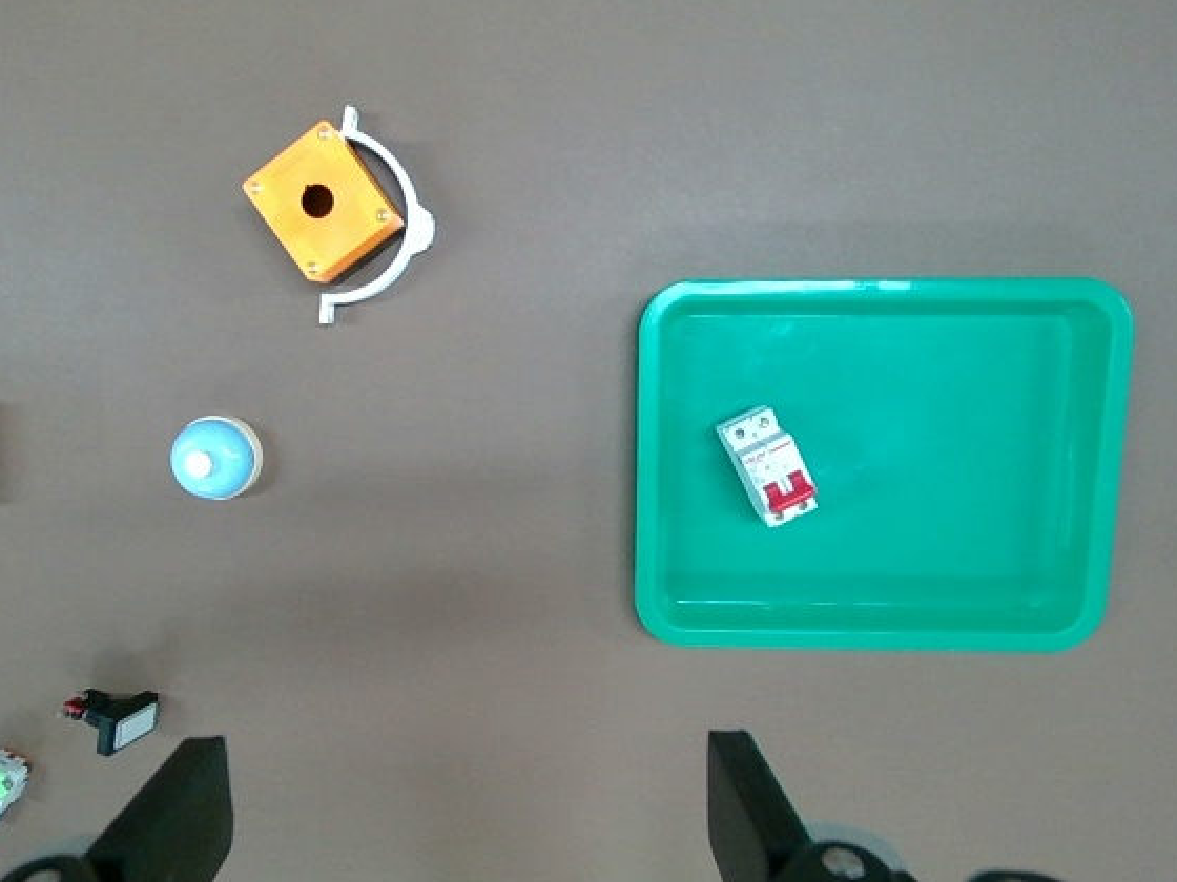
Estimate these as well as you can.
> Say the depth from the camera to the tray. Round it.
58 centimetres
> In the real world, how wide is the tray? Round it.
33 centimetres
